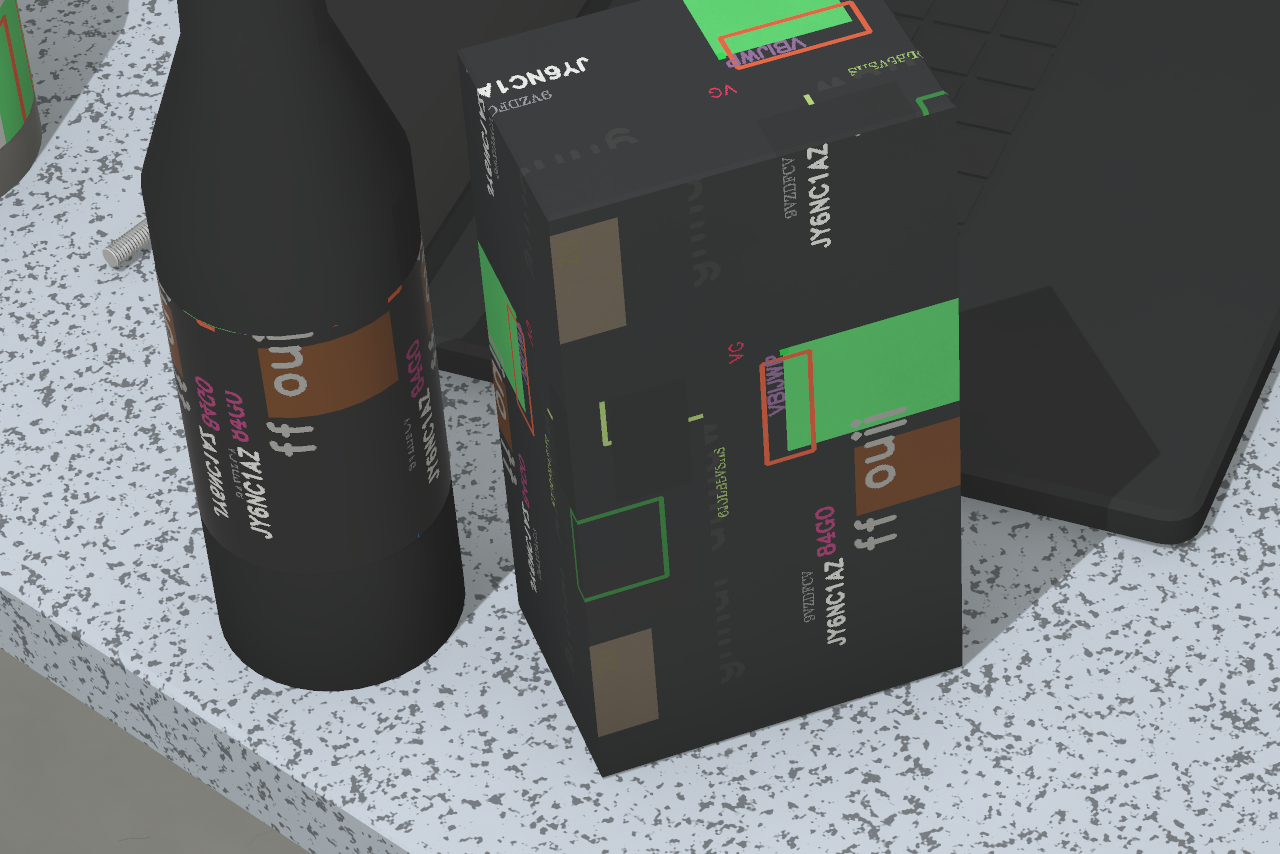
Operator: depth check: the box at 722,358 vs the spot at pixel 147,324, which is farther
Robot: The spot at pixel 147,324.
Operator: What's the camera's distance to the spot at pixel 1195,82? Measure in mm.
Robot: 1168 mm.
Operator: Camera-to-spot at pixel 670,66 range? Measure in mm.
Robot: 932 mm.
